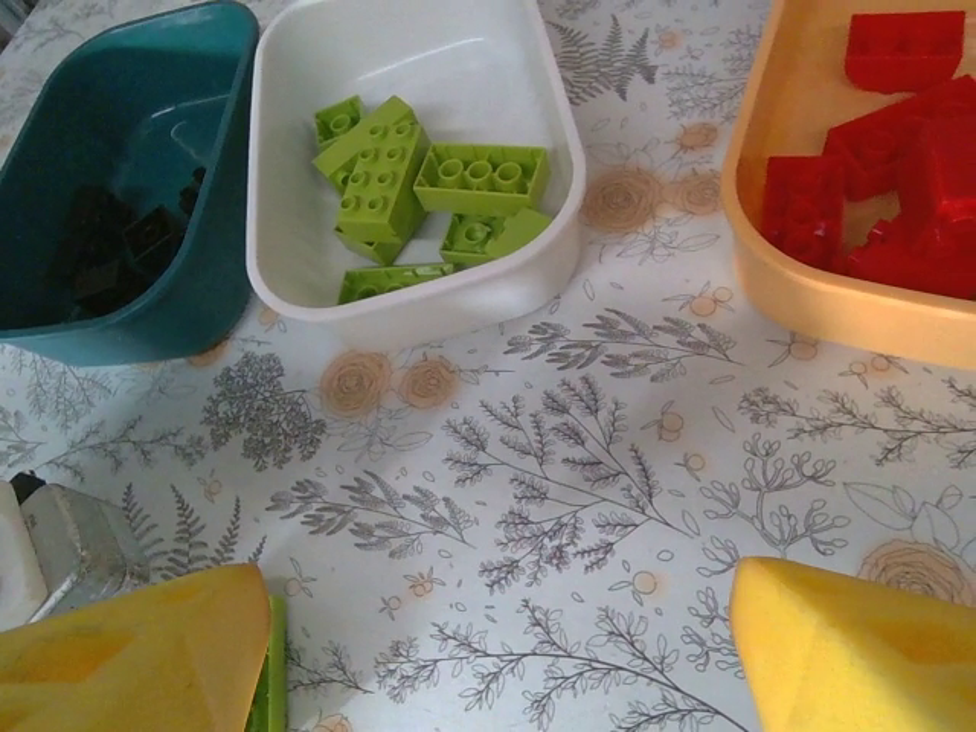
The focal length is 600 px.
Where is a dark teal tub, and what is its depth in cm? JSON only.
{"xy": [147, 105], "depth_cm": 44.3}
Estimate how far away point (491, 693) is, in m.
0.238
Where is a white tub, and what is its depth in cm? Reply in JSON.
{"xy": [468, 61], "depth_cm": 39.1}
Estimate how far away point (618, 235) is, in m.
0.312
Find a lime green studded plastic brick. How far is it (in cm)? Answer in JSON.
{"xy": [465, 179], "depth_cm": 30.7}
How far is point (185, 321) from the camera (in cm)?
31.5
